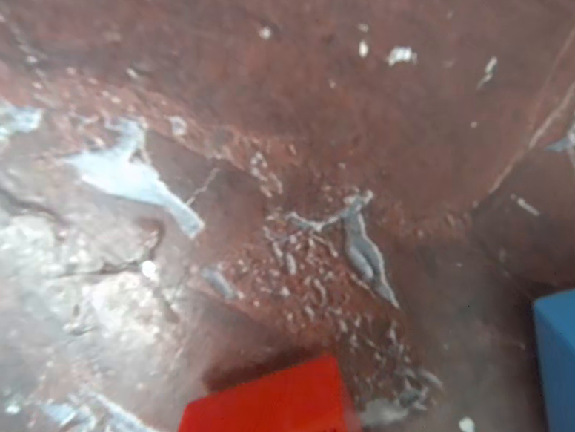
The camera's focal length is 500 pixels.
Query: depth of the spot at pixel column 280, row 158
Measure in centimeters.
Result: 9.2 cm.
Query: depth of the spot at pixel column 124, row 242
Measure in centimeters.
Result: 9.7 cm.
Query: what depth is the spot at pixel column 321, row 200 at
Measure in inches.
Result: 3.7 in.
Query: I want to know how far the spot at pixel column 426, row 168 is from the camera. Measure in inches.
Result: 3.6 in.
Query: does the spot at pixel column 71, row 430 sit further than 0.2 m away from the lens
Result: No.
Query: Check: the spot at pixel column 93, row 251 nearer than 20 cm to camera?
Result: Yes.
